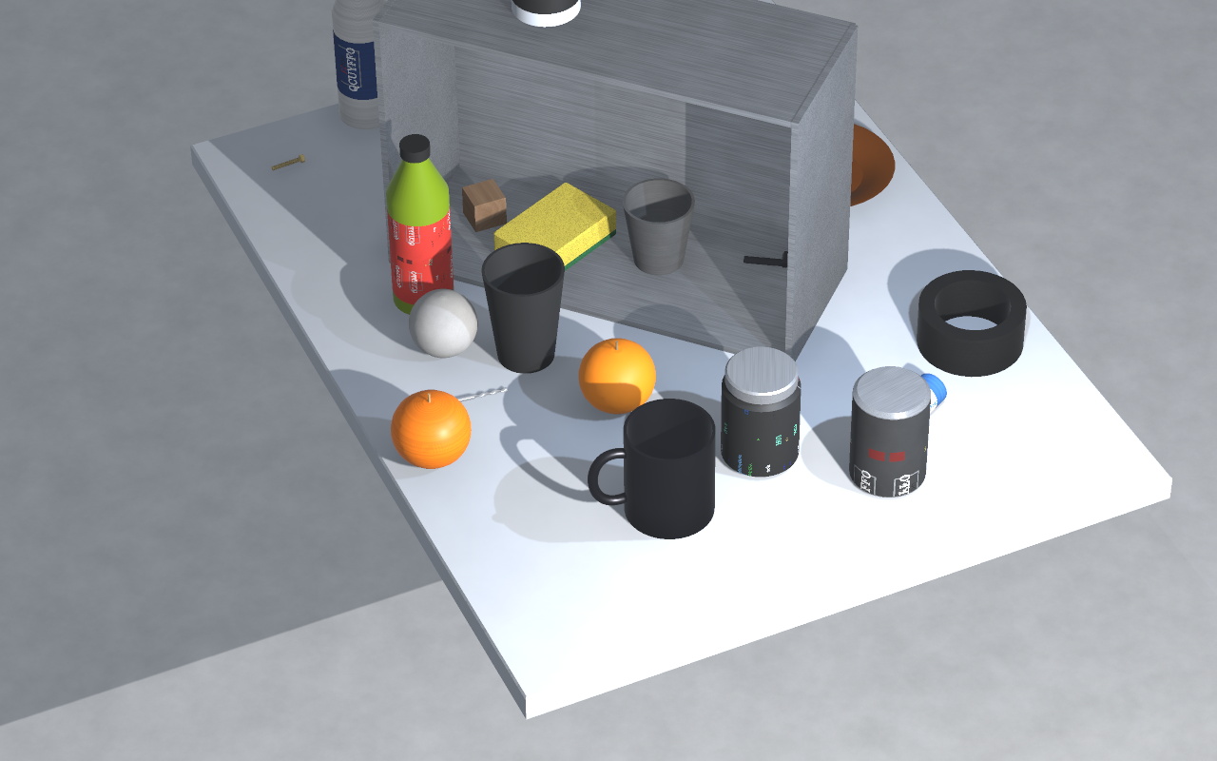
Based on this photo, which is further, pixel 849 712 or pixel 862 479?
pixel 849 712

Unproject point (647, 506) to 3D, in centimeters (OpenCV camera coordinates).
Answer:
(3.7, 11.9, 344.9)

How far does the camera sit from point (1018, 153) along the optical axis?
5.315 m

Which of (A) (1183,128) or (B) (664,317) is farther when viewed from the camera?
(A) (1183,128)

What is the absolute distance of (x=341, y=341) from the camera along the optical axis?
368.5 cm

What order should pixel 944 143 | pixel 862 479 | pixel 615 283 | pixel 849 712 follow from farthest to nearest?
pixel 944 143
pixel 849 712
pixel 615 283
pixel 862 479

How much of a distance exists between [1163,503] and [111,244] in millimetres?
1525

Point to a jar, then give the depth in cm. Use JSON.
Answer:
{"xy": [761, 412], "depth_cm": 346.7}

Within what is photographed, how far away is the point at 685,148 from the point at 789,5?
1.889m

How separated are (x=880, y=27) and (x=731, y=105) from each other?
6.962 feet

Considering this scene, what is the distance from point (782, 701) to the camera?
451.9 centimetres

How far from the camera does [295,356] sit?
500.4 centimetres

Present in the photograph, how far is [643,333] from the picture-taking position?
3.690 metres

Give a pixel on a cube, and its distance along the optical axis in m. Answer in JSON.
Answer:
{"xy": [484, 205], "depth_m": 3.781}

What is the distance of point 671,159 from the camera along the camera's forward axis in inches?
147.97

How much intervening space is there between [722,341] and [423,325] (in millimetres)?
300

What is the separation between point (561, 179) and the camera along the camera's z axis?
151.07 inches

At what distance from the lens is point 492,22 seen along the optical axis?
11.694ft

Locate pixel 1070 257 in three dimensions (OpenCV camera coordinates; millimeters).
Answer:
(648, -173, 5141)
